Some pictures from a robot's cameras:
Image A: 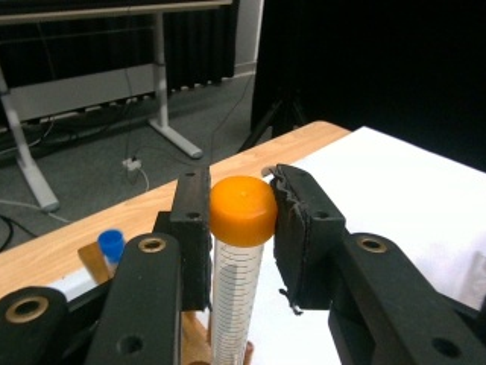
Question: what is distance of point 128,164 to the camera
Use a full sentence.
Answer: The range from the camera to point 128,164 is 1.56 meters.

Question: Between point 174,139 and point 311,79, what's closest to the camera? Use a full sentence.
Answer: Between point 174,139 and point 311,79, the one closer to the camera is point 311,79.

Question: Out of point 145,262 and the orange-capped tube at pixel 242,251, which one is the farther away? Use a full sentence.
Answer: Seen from the camera, of point 145,262 and the orange-capped tube at pixel 242,251 the further one is the orange-capped tube at pixel 242,251.

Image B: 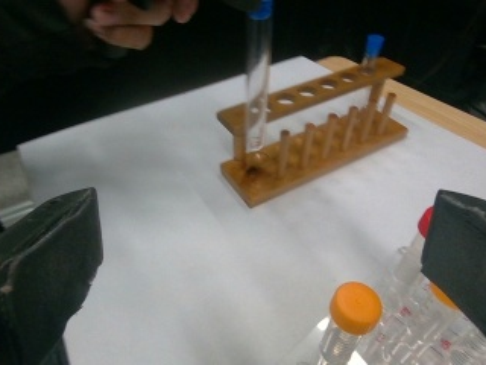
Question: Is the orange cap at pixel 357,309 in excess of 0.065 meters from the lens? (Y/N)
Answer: Y.

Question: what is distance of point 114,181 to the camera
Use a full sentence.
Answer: Relative to the camera, point 114,181 sits at a depth of 0.38 meters.

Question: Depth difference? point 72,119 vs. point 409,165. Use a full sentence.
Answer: Along the optical axis, point 72,119 is offset behind point 409,165 by 0.71 meters.

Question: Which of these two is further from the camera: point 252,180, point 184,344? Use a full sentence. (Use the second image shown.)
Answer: Between point 252,180 and point 184,344, the more distant from the lens is point 252,180.

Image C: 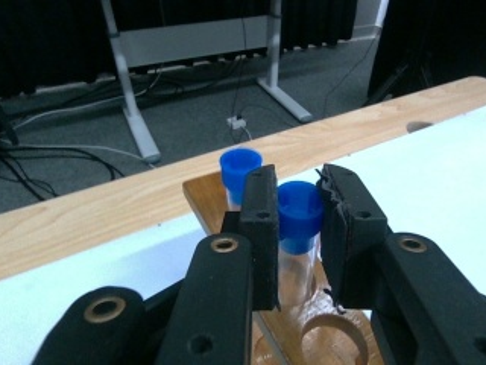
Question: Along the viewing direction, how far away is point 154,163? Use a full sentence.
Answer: In camera coordinates, point 154,163 has a depth of 1.37 meters.

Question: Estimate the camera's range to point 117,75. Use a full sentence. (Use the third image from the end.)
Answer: Measured from the camera, point 117,75 is 1.61 meters away.

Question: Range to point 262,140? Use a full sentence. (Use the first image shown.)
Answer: The camera's distance to point 262,140 comes out to 1.83 meters.

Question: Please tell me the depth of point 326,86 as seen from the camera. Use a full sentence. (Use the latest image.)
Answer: The camera's distance to point 326,86 comes out to 1.91 meters.

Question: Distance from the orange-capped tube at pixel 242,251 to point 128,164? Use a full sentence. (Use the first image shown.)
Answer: The estimated distance from the orange-capped tube at pixel 242,251 to point 128,164 is 1.57 meters.

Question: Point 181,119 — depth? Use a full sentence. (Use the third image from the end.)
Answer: The distance between the lens and point 181,119 is 2.09 meters.

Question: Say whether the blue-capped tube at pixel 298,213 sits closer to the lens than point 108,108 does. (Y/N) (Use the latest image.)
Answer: Y.

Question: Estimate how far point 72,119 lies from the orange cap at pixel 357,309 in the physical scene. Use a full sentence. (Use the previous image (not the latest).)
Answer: A straight line from the orange cap at pixel 357,309 to point 72,119 would be 1.19 meters long.

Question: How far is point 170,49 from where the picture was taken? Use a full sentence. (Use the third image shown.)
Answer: Point 170,49 is at a depth of 1.53 meters.

